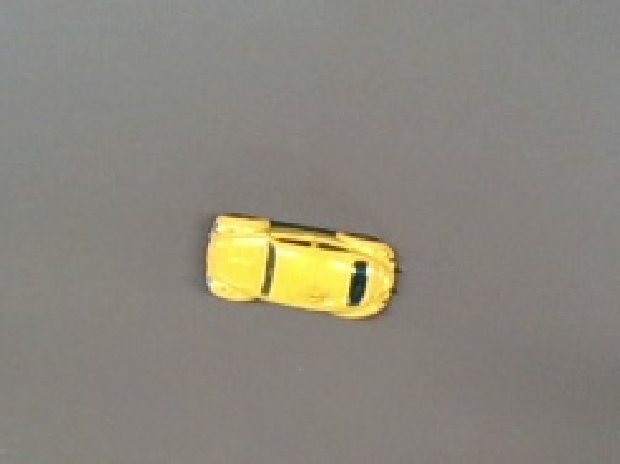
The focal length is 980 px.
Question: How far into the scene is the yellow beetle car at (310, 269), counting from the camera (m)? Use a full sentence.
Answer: The yellow beetle car at (310, 269) lies at roughly 0.532 m from the camera.

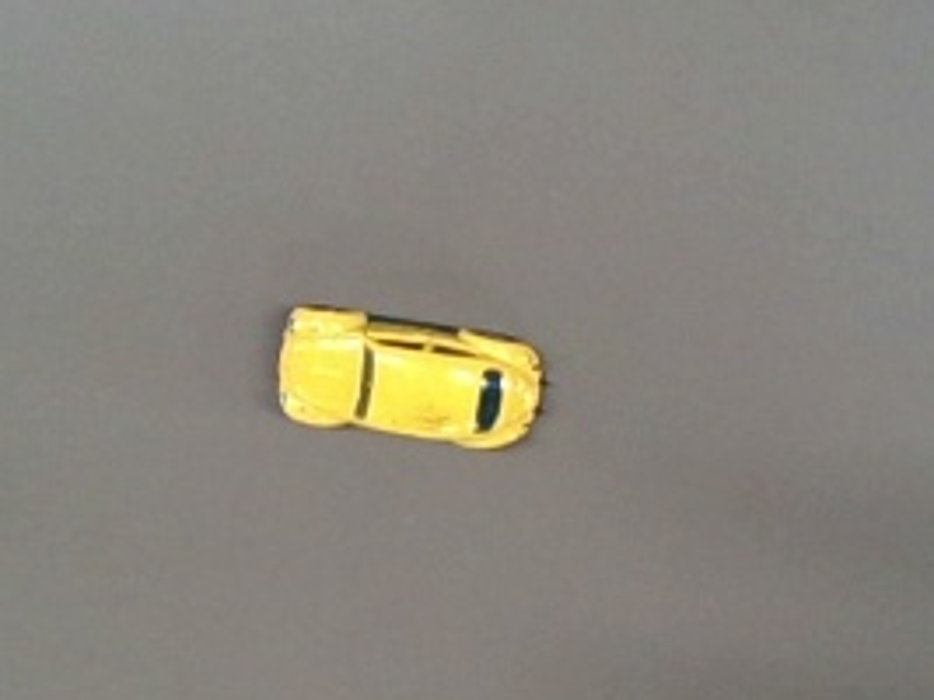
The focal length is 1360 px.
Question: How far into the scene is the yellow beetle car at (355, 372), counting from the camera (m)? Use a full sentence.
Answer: The yellow beetle car at (355, 372) lies at roughly 0.540 m from the camera.

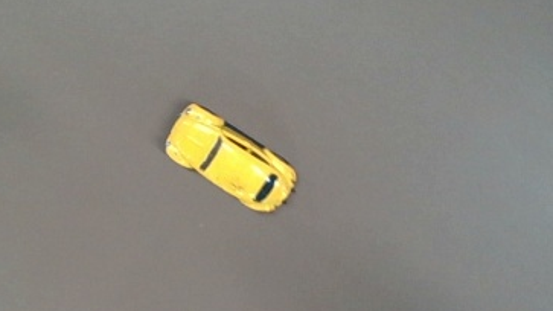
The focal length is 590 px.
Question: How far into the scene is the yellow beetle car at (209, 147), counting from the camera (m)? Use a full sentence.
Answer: The yellow beetle car at (209, 147) lies at roughly 0.452 m from the camera.

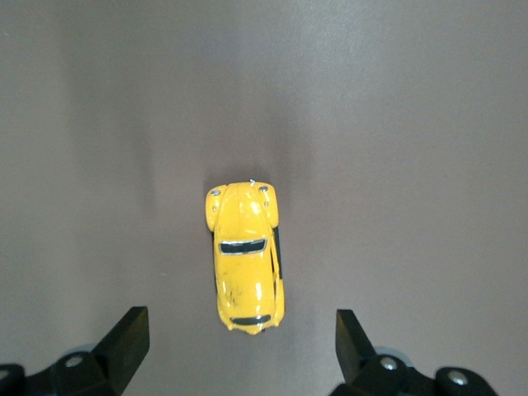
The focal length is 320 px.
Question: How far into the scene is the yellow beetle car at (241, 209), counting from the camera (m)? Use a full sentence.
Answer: The yellow beetle car at (241, 209) lies at roughly 0.202 m from the camera.

